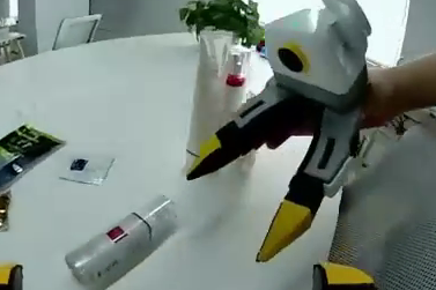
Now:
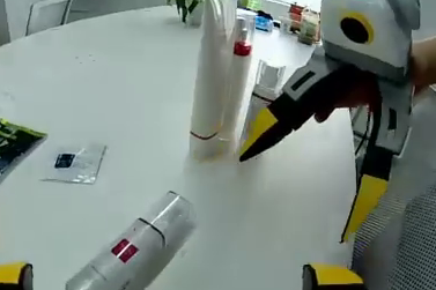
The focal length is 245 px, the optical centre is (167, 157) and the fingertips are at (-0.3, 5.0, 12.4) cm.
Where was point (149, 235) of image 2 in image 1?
[140, 227]
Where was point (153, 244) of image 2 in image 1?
[142, 234]
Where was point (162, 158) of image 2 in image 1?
[160, 169]
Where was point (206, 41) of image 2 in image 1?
[200, 73]
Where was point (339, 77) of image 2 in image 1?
[290, 106]
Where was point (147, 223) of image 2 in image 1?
[140, 218]
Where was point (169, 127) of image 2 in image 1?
[170, 144]
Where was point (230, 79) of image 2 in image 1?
[222, 106]
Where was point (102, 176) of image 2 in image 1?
[109, 179]
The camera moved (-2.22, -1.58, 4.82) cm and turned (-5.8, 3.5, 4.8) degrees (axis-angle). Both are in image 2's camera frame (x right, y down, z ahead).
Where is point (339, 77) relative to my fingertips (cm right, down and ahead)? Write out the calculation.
Match in image 1: (290, 106)
Lens distortion: too large to triangulate
Depth by eye ≈ 15.9 cm
Right of the camera ≈ 14.3 cm
Down from the camera ≈ -6.7 cm
Offset = (right, down, depth) - fingertips = (14.3, -6.7, 15.9) - (-0.3, 5.0, 12.4) = (14.6, -11.7, 3.5) cm
Between the fingers? no
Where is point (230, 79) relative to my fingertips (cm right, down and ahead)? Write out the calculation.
Match in image 1: (222, 106)
Lens distortion: small
With the camera's turn undone = (222, 106) rotated by (5.8, -3.5, -4.8) degrees = (202, 76)
Parallax in x = 202 - 230 = -28 px
Pixels from centre = 202 - 167 = 35 px
Depth = (focal length · move right - pixels from centre · move ahead) / parallax = (245 · (-2.22) - 35 · 4.82) / (-28) = (-543.9 - 168.7) / (-28) = -712.6 / (-28) = 25.4 cm
Right of the camera ≈ 7.0 cm
Down from the camera ≈ -8.7 cm
Offset = (right, down, depth) - fingertips = (7.0, -8.7, 25.4) - (-0.3, 5.0, 12.4) = (7.3, -13.7, 13.0) cm
Between the fingers? no
